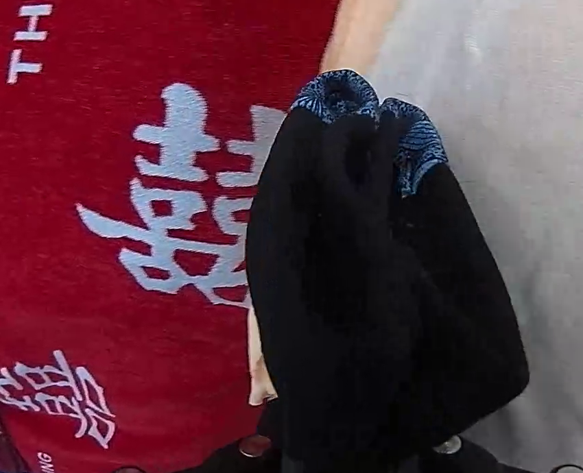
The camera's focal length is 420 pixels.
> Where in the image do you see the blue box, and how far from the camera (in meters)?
no blue box visible
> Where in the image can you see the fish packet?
can't see any fish packet
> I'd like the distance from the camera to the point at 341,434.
0.074 m
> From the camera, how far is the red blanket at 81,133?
0.297 m
